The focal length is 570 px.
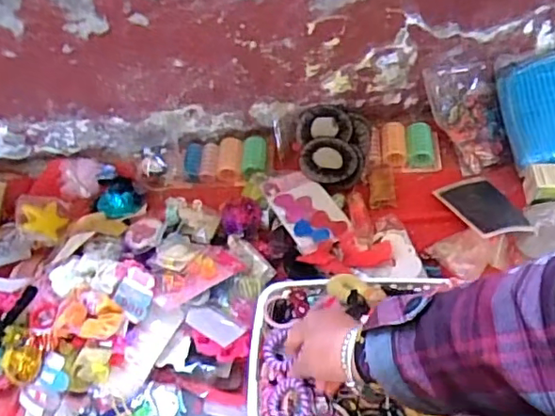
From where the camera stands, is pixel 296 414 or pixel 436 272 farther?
pixel 436 272

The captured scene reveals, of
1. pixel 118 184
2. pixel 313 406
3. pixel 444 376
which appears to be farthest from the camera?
pixel 118 184

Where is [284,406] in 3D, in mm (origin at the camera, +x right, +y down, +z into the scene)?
(8, 219, 635)

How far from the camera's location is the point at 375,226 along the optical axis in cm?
88.1

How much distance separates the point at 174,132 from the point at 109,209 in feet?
0.616

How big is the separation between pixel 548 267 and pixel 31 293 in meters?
0.687

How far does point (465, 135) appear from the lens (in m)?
0.968

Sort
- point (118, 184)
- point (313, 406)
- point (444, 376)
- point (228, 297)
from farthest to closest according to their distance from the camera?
point (118, 184)
point (228, 297)
point (313, 406)
point (444, 376)

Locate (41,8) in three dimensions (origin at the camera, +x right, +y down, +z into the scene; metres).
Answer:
(-0.335, -0.284, 0.818)

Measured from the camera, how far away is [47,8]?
81.9 centimetres

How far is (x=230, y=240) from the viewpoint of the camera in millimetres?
840

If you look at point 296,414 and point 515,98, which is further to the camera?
point 515,98

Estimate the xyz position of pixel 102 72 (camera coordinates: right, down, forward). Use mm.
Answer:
(-277, -213, 908)

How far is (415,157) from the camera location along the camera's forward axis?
965 mm

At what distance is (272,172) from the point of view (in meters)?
0.927

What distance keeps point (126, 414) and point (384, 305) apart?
40.4 cm

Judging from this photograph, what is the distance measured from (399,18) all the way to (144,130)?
0.462 m

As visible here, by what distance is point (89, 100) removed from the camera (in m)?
0.947

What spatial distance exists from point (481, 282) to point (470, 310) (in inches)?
0.85

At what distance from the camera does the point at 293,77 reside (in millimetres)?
948

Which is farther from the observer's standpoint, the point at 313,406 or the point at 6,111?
the point at 6,111

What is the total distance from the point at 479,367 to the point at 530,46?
2.371ft

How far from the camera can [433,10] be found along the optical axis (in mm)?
881
